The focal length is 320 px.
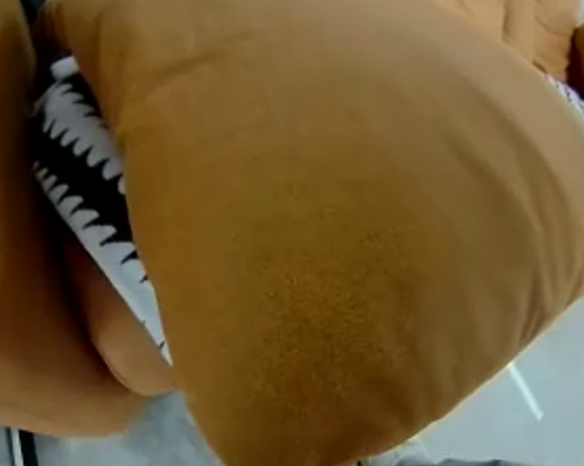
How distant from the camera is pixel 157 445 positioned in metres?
0.39

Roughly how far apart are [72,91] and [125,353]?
21.9cm

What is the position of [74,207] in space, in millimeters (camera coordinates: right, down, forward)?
(-138, -25, 189)

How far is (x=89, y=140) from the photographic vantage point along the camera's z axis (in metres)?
0.22

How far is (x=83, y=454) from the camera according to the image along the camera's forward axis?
354 millimetres

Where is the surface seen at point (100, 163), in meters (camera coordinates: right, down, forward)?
(-0.129, -0.056, 0.208)

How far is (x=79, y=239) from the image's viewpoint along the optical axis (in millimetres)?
185

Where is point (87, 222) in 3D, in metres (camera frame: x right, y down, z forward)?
(-0.127, -0.014, 0.185)

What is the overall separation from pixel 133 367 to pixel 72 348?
44mm

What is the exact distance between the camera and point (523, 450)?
1.427 ft

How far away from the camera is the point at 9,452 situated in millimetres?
287

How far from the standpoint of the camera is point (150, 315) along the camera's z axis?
17.2 centimetres

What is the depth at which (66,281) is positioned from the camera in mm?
179

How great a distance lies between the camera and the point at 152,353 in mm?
186
